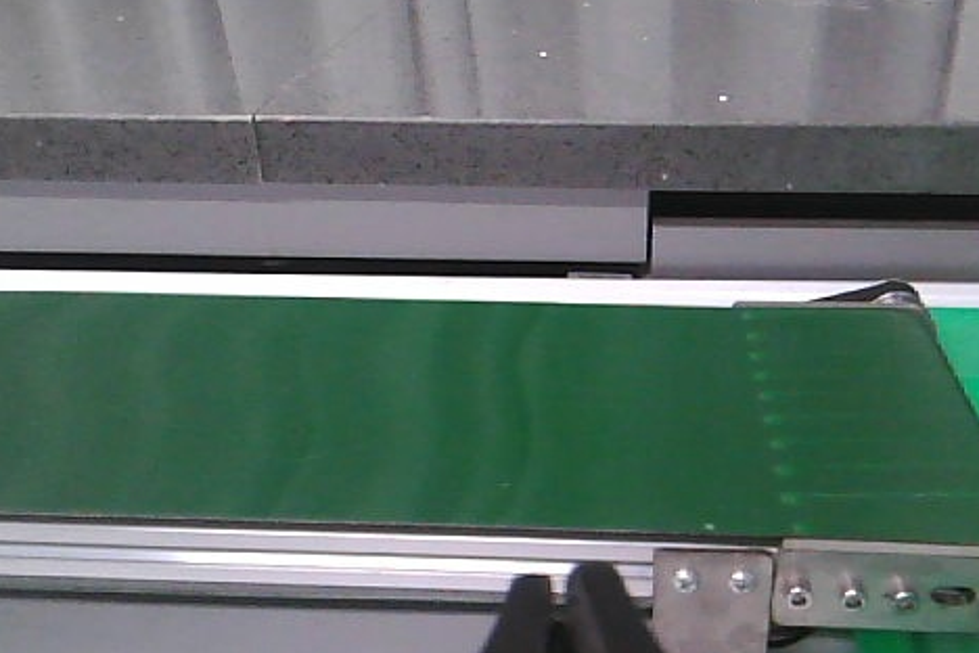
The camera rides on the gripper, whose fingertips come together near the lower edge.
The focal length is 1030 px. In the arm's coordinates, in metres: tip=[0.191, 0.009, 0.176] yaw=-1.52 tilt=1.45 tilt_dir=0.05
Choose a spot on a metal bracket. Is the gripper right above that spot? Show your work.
Metal bracket: pixel (714, 595)
Spot straight below the gripper: below the picture
Gap right in the picture: about 0.042 m
Gap up in the picture: about 0.145 m
Picture right, in the arm's axes = (cos(yaw), sin(yaw)) = (cos(-1.52), sin(-1.52)) = (0.051, -0.999)
Picture up, in the arm's axes = (-sin(yaw), cos(yaw)) = (0.999, 0.051)
Move = gap right * picture right + gap up * picture up = 0.042 * (0.051, -0.999) + 0.145 * (0.999, 0.051) = (0.147, -0.035) m
Target = tip + move = (0.191, 0.009) + (0.147, -0.035) = (0.338, -0.026) m
Distance to move = sqrt(0.147^2 + (-0.035)^2) = 0.151 m
Lined up (within 0.02 m)? 0.151 >= 0.02, so no
